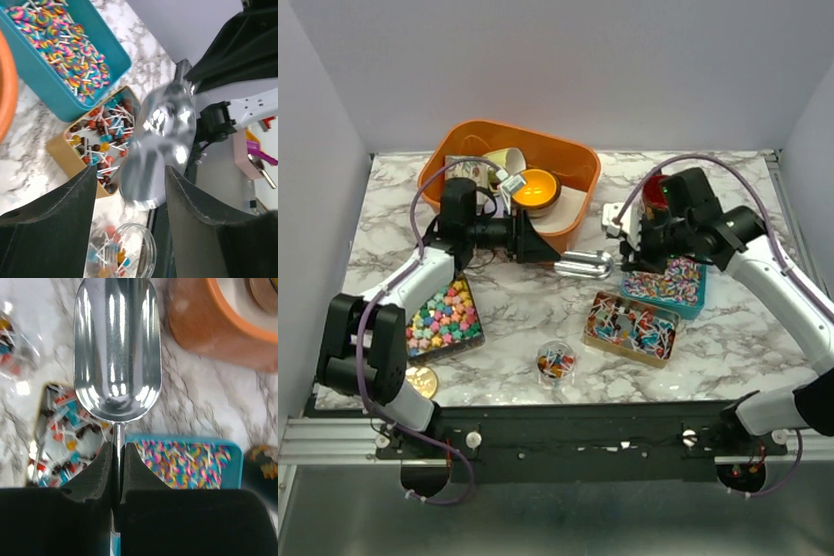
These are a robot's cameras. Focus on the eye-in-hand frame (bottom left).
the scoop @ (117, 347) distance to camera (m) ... 0.134
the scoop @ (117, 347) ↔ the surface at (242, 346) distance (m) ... 0.182
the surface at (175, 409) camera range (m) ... 0.377
